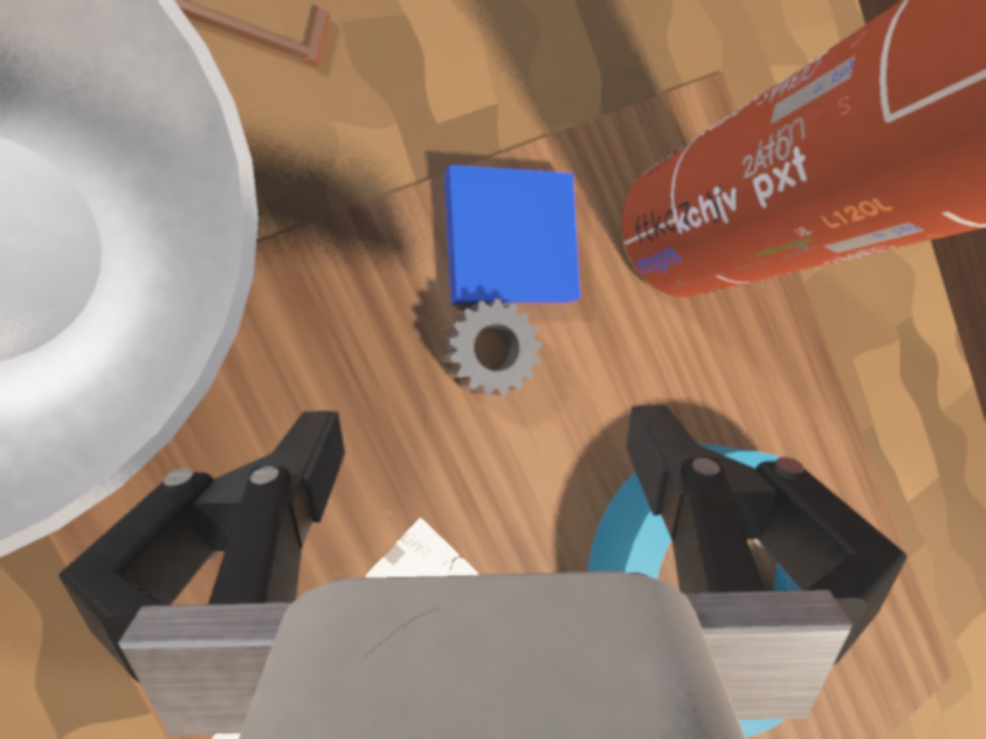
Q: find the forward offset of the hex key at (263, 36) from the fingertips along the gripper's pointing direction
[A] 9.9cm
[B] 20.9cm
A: [A] 9.9cm
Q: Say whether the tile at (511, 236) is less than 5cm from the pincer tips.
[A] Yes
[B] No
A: [B] No
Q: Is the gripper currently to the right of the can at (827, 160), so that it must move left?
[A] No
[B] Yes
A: [A] No
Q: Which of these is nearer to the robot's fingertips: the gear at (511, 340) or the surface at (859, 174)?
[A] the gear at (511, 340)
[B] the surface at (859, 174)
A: [A] the gear at (511, 340)
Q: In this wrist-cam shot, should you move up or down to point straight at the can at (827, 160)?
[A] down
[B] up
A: [B] up
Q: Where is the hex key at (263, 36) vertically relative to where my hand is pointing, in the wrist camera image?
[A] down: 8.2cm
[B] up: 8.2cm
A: [B] up: 8.2cm
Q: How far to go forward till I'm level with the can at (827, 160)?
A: 2.7cm
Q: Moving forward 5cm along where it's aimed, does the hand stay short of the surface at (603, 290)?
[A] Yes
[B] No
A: [A] Yes
